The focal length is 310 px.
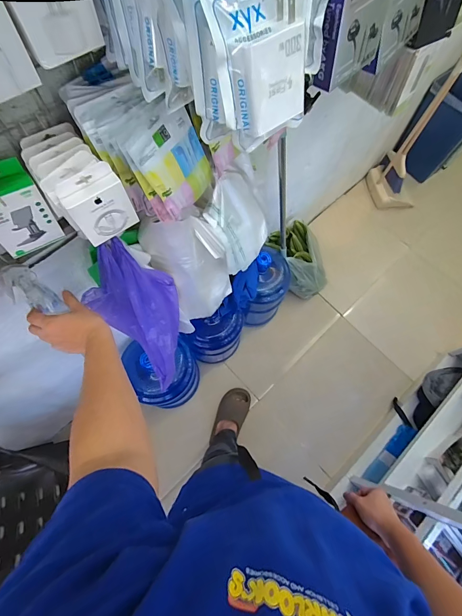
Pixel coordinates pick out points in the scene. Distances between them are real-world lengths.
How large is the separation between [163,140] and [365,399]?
137.7 centimetres

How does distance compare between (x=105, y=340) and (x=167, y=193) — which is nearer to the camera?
(x=167, y=193)

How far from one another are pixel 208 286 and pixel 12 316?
426mm

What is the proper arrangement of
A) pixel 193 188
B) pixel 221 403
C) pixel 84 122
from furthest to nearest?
pixel 221 403
pixel 193 188
pixel 84 122

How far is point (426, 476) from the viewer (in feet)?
3.17

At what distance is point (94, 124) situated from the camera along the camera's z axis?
0.39 meters

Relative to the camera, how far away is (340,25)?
29.9 cm

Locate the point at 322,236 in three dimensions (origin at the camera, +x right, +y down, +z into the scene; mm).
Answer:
(533, -414, 1784)

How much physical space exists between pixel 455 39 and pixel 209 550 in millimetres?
1985

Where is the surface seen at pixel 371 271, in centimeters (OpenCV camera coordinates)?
(79.1, -20.7, 171.3)

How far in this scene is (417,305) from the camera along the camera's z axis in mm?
1607

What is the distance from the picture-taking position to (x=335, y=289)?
172.3 centimetres

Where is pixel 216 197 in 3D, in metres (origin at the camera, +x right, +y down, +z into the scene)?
(-0.029, -0.236, 0.669)

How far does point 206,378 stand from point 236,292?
1.711 ft

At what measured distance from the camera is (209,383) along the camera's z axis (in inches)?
56.07

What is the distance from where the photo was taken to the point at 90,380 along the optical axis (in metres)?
0.47

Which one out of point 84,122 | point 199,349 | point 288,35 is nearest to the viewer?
point 288,35

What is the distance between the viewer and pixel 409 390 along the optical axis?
4.617 ft

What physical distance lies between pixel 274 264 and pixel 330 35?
91.6 cm

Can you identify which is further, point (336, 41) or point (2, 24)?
point (336, 41)

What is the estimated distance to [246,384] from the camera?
56.47 inches

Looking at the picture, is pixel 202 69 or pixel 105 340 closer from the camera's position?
pixel 202 69

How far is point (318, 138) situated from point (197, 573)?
1249 millimetres
